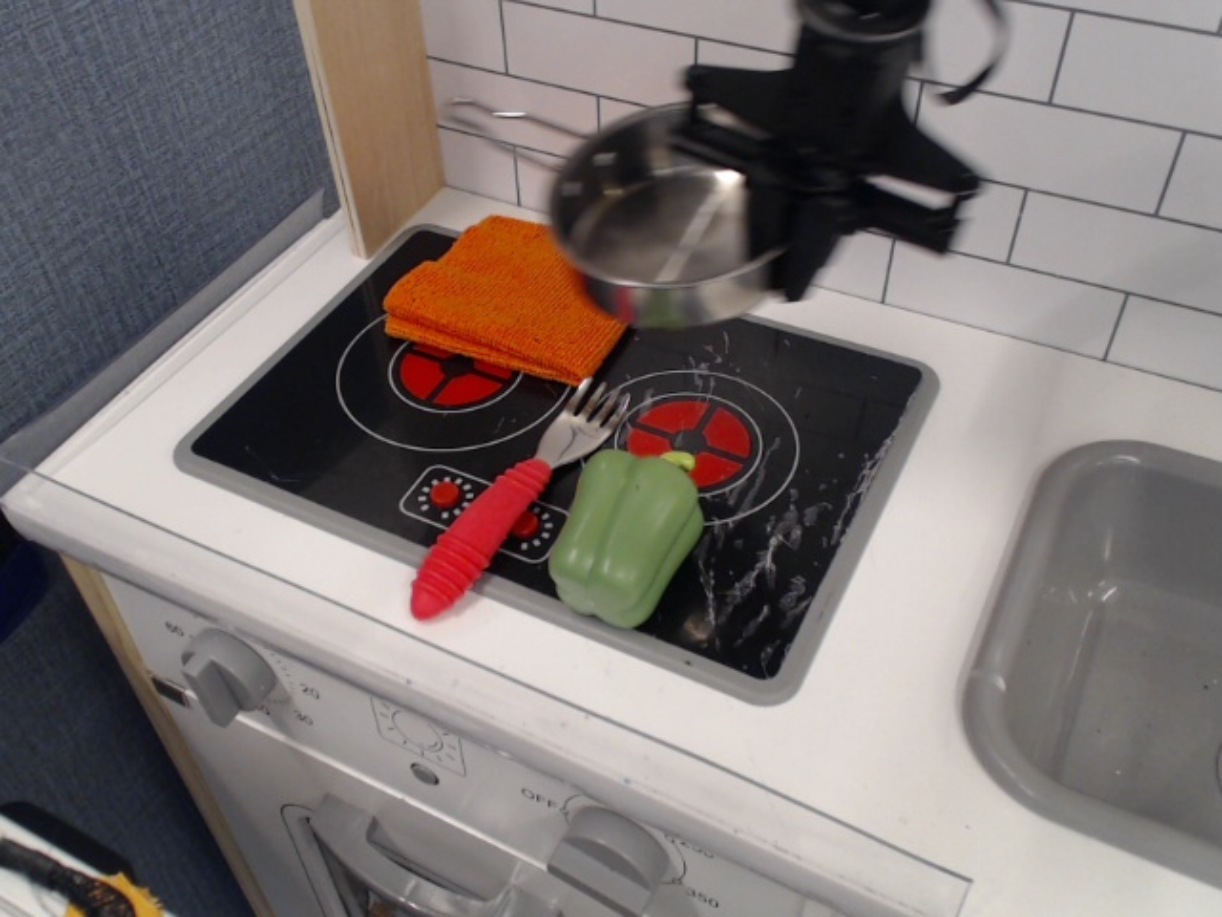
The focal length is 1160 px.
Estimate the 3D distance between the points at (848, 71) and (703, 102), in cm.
6.2
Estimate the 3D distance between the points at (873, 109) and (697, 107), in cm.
6.6
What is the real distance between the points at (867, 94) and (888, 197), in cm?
4.7
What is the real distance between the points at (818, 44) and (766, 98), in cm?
4.9
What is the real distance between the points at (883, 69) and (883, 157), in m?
0.035
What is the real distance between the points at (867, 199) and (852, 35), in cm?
6.6
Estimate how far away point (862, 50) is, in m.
0.327
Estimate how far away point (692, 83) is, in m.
0.382
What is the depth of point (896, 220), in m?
0.381
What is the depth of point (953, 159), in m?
0.368
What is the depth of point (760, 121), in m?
0.373
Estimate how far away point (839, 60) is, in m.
0.341
